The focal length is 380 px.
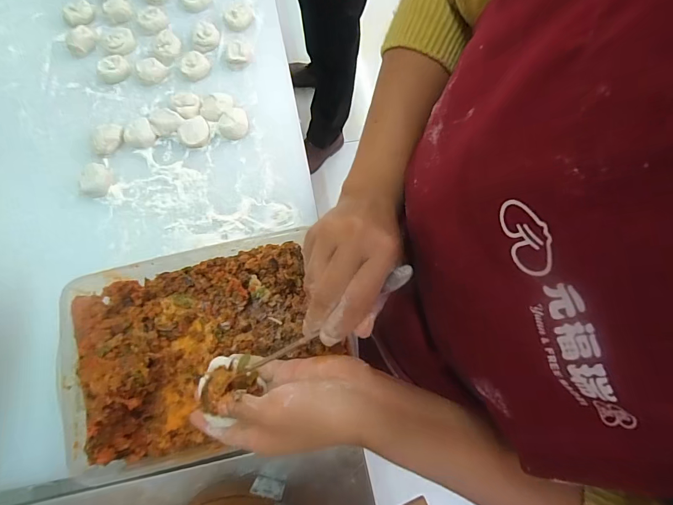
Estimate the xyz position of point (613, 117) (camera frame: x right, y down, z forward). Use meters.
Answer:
(0.085, -0.042, 0.123)

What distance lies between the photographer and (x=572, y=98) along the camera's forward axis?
5.44 inches

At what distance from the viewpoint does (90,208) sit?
486mm

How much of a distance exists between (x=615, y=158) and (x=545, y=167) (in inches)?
1.00

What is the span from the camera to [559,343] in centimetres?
16.0

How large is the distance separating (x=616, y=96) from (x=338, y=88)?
3.792 feet

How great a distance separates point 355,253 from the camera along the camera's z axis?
9.65 inches

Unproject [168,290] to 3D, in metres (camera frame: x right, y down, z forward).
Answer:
(-0.178, 0.040, 0.385)

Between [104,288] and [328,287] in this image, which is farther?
[104,288]

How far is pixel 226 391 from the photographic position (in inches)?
10.83

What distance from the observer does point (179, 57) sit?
21.93 inches

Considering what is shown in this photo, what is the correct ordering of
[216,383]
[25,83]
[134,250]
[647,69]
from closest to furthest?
[647,69] < [216,383] < [134,250] < [25,83]

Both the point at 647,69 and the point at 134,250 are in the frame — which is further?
the point at 134,250

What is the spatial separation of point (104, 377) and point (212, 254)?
14.8cm

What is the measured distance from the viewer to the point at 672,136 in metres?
0.11

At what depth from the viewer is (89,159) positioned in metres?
0.50

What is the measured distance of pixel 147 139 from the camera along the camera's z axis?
0.51 meters

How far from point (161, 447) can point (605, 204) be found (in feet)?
1.27

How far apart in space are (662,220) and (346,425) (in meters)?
0.19

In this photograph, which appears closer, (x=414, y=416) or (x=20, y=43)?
(x=414, y=416)

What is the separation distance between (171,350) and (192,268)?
8.4cm

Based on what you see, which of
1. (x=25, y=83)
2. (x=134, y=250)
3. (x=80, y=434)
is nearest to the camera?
(x=80, y=434)

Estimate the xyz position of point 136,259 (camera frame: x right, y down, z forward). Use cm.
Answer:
(-25.7, 0.9, 46.5)
